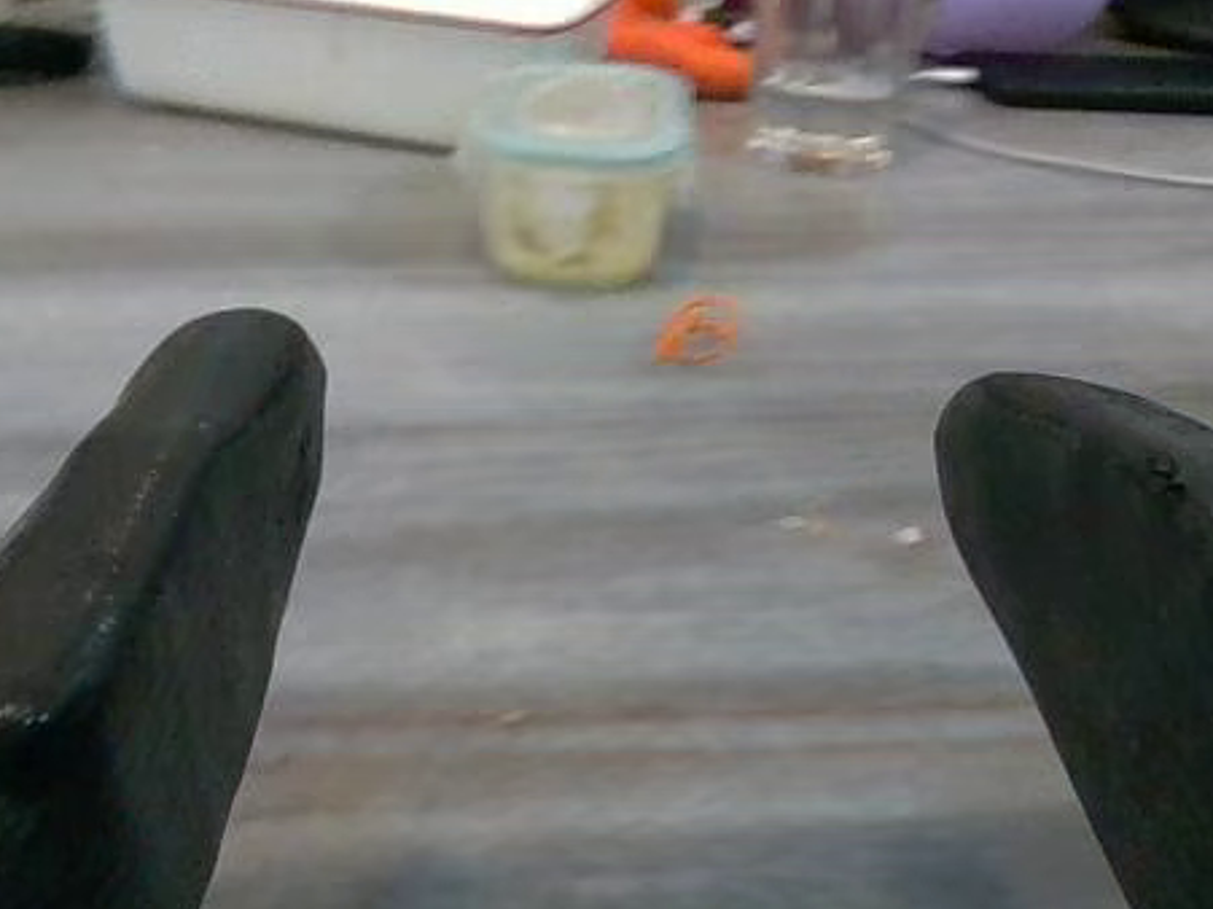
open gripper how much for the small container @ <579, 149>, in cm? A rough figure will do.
6cm
